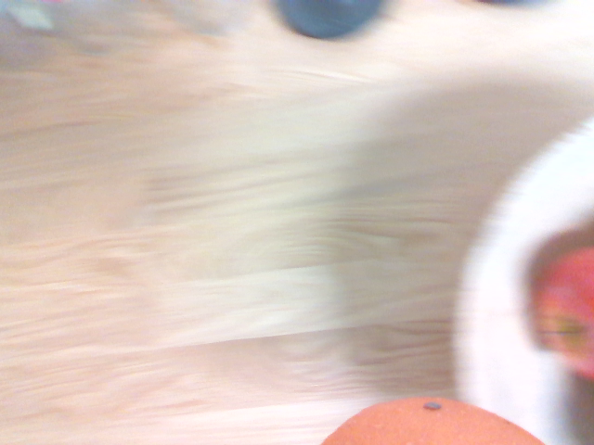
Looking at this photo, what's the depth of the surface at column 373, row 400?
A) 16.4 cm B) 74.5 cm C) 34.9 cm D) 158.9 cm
C) 34.9 cm
